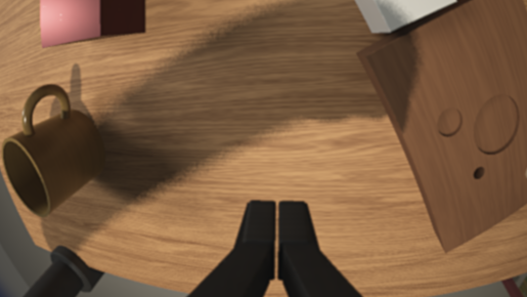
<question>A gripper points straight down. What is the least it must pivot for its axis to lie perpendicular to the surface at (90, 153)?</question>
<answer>~90 deg</answer>
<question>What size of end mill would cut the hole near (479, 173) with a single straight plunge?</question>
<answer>~1.0cm</answer>
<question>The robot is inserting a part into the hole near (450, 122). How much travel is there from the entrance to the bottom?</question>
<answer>~0.3cm</answer>
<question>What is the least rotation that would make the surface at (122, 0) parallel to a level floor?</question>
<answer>~90 deg</answer>
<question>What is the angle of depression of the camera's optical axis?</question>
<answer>~65 deg</answer>
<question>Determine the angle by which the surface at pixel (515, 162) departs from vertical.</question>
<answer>~90 deg</answer>
